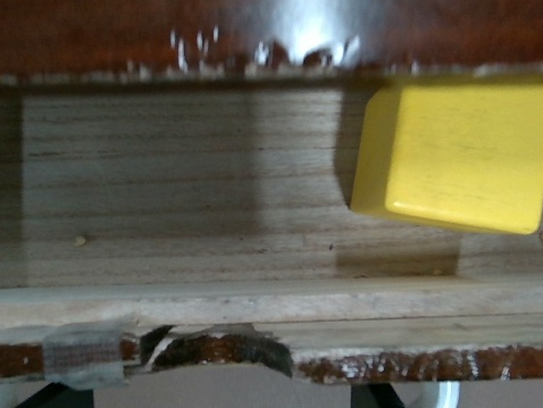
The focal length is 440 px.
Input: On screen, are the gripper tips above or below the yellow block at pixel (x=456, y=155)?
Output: below
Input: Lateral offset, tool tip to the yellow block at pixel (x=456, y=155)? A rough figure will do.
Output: right: 8 centimeters
